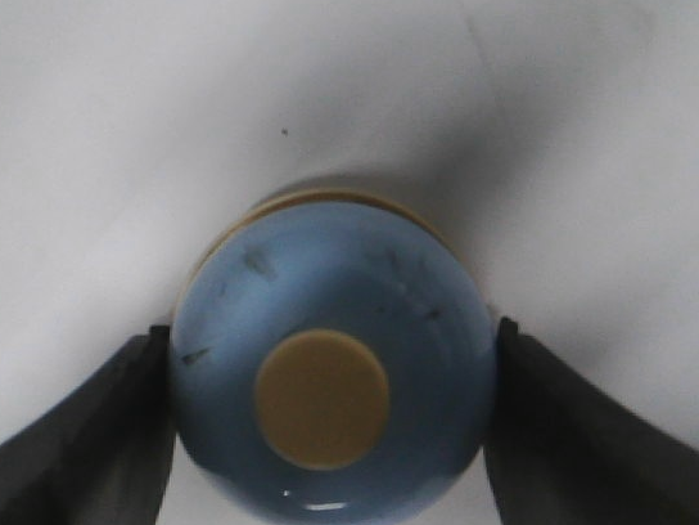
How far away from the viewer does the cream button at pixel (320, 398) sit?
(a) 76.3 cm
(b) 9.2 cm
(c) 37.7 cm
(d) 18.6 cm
b
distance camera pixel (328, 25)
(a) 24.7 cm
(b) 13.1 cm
b
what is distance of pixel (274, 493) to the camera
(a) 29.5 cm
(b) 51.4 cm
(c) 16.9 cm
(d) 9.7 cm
d
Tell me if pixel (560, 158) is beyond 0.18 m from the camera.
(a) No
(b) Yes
a
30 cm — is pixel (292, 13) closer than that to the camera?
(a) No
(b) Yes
b
